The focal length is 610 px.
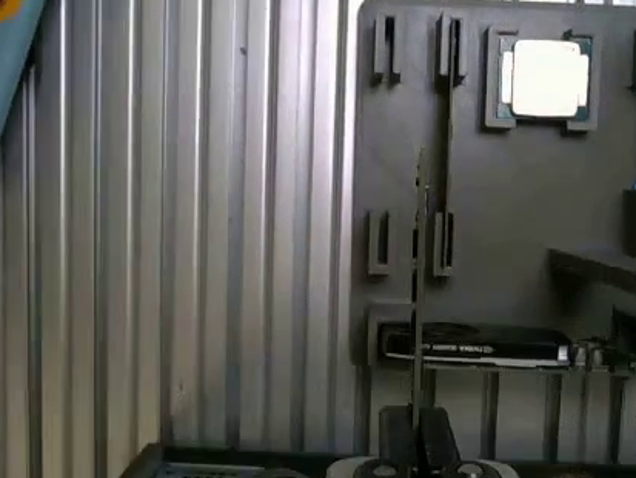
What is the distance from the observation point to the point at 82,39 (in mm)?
365

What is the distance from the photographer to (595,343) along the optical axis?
308 mm

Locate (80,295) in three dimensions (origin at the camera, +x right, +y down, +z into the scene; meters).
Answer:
(-0.141, 0.034, 0.371)

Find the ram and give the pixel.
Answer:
[421, 259]

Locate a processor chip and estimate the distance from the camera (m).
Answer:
[548, 77], 0.333 m

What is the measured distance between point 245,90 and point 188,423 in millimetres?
203

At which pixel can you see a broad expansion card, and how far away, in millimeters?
[548, 355], 282 millimeters

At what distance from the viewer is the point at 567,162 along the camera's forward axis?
1.142 ft

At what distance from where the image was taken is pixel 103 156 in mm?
368

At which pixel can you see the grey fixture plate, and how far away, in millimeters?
(518, 213), 351 millimeters

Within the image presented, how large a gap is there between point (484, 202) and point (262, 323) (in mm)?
150

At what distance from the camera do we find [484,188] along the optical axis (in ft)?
1.151

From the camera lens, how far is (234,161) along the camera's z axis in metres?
0.367

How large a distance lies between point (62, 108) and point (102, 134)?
0.028m

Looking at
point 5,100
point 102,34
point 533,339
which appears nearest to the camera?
point 533,339

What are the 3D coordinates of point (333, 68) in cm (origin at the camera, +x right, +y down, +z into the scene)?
(0.9, -10.0, 35.8)

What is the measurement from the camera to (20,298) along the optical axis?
37.3 cm

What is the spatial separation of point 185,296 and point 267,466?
0.370 feet

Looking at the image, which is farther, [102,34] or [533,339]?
[102,34]

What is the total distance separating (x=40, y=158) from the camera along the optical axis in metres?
0.370

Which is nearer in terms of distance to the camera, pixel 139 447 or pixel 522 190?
pixel 522 190
